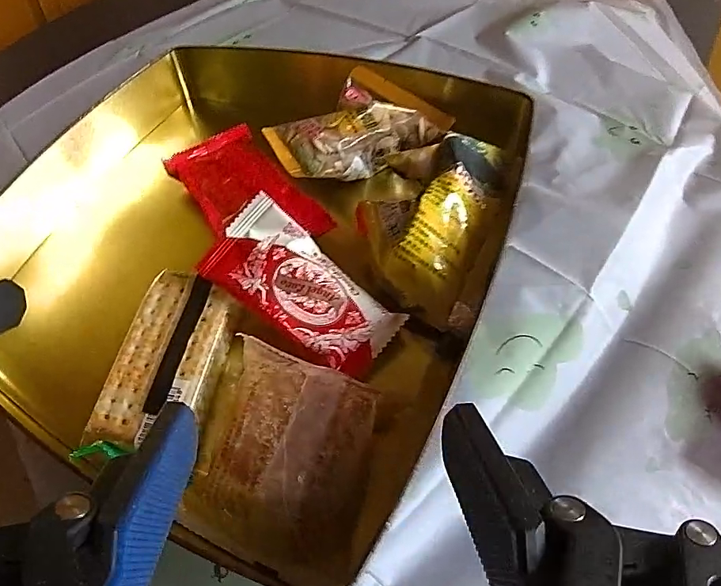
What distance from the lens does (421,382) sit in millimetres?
208

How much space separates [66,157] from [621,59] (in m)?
0.475

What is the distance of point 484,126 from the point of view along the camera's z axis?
27.9cm

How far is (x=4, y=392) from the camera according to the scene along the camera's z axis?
0.676ft

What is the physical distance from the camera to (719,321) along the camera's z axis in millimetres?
218

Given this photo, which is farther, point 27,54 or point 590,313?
point 27,54

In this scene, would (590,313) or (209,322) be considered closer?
(209,322)

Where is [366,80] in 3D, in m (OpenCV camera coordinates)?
(0.006, -0.135, 0.290)

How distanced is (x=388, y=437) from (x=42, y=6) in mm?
869

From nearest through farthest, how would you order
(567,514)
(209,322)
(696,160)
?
(567,514), (209,322), (696,160)

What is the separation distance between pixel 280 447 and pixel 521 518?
10.9 cm

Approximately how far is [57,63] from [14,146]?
0.194m

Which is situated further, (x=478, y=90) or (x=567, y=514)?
(x=478, y=90)

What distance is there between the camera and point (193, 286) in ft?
0.712

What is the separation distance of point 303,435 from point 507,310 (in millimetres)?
116

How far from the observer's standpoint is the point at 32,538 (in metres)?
0.059

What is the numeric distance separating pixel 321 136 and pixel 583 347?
0.184 m

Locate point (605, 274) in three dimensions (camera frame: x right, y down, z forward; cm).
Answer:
(13.0, -0.9, 23.5)

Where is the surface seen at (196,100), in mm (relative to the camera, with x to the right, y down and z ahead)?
(-130, -155, 354)

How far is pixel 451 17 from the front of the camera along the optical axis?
0.413m

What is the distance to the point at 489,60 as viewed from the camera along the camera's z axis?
1.189ft

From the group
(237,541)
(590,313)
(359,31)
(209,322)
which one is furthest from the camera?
(359,31)

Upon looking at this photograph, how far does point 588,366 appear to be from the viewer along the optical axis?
0.214 meters
